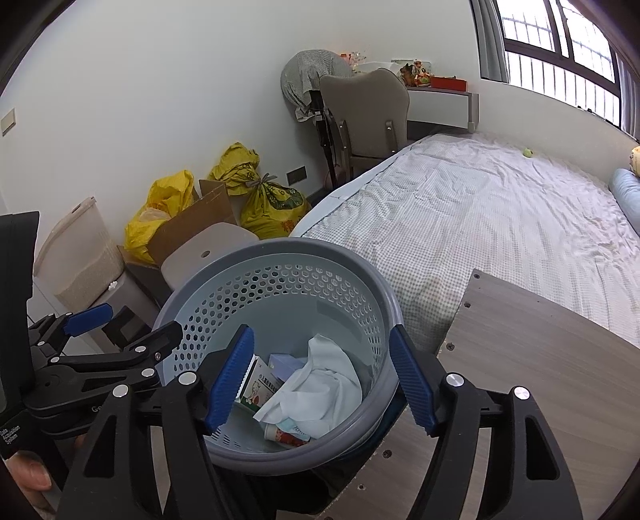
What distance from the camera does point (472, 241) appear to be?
1.406ft

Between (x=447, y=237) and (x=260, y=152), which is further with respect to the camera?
(x=260, y=152)

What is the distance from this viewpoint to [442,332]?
1.184ft

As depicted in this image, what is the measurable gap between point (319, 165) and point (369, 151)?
57.6 cm

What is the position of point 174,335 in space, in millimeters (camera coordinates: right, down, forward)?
(-102, 43, 145)

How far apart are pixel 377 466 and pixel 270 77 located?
64.08 inches

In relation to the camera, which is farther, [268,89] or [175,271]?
[268,89]

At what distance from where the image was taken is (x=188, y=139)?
0.921m

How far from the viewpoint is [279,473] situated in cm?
12.9

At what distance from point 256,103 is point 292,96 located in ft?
0.715

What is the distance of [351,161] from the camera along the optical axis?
4.197 ft

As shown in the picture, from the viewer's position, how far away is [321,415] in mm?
293

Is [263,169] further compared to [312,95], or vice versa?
[263,169]

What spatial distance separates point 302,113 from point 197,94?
2.024 ft

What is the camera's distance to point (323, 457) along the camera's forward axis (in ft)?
0.439

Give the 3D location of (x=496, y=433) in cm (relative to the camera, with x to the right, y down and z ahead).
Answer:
(6.3, 5.8, 5.7)

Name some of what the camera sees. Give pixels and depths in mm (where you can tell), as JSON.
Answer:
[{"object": "wooden board", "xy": [539, 340]}, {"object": "tissue", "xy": [320, 386], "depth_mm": 330}, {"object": "printed box", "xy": [260, 386], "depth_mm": 338}]

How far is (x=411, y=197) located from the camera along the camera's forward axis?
581mm
